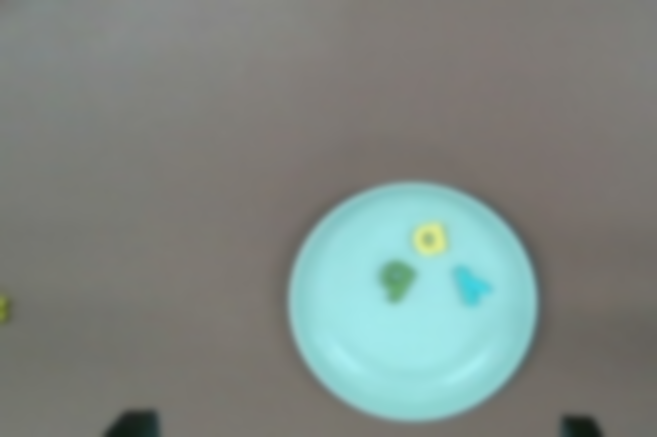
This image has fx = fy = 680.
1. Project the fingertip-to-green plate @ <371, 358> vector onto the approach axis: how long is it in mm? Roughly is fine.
398 mm
